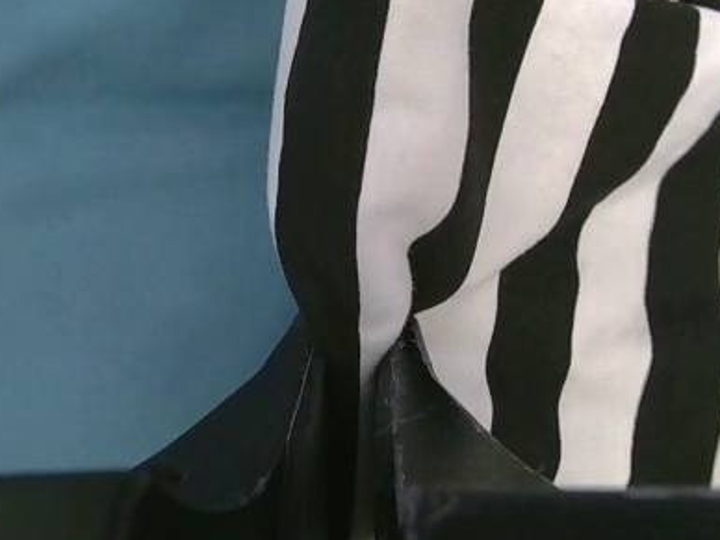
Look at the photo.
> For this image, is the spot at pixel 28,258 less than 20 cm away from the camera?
Yes
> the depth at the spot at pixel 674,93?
15.2 cm.
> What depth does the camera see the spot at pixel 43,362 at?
The camera is 17.5 cm from the spot at pixel 43,362.
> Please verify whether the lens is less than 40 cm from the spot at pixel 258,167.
Yes
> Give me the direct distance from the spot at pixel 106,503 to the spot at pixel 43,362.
I'd say 15.4 cm.
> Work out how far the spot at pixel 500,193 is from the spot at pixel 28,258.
10.8 cm or so.
